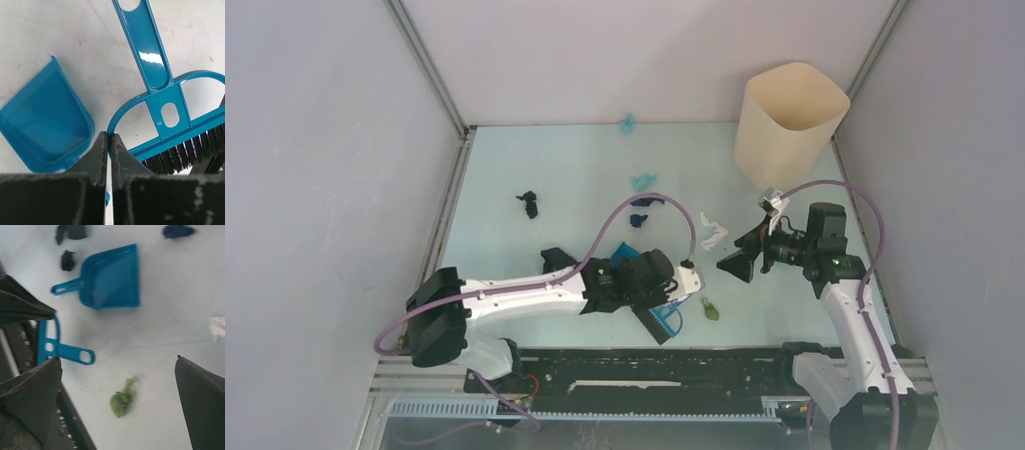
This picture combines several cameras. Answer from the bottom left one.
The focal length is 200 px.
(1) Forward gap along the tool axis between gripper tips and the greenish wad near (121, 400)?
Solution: approximately 3.3cm
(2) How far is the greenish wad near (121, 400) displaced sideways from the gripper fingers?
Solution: right by 0.4cm
